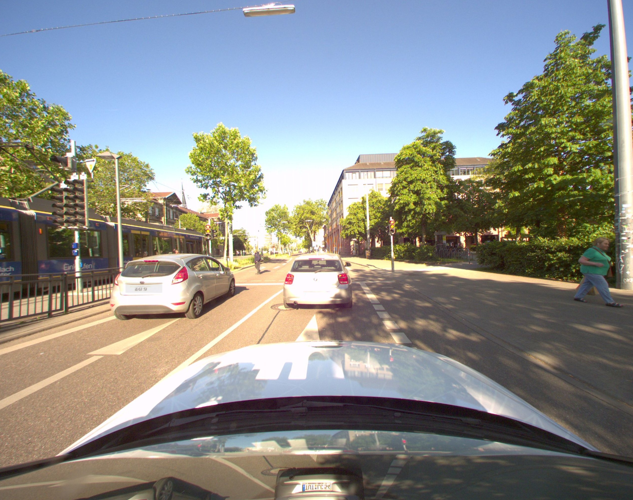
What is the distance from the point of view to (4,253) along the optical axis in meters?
7.63

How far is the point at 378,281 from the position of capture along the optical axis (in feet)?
36.4

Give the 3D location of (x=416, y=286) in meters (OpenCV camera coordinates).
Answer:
(3.87, 1.38, 9.28)

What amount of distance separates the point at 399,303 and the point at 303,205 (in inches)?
2878

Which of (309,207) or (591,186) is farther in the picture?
(309,207)

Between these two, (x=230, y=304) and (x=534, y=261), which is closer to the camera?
(x=230, y=304)

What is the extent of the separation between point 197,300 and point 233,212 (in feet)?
54.3

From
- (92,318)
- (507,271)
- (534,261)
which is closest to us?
(92,318)

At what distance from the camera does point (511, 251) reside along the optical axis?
11.3 meters

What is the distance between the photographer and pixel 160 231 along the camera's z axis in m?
15.9

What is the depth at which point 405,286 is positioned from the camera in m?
9.65

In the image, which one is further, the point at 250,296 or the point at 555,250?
the point at 555,250

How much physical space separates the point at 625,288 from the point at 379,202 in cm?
3054

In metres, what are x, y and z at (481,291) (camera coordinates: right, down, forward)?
(5.31, 1.31, 7.70)

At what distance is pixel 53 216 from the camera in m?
9.17

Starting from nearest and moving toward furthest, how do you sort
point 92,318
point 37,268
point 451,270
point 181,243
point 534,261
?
point 92,318, point 37,268, point 534,261, point 451,270, point 181,243

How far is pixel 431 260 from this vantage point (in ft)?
64.2

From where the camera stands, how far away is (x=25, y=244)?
27.0 feet

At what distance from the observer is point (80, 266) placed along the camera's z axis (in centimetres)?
1014

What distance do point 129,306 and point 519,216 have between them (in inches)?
1132

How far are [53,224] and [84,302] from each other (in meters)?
4.50

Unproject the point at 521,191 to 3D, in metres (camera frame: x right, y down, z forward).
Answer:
(8.97, -2.54, 10.39)

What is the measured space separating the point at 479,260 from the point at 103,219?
769 inches
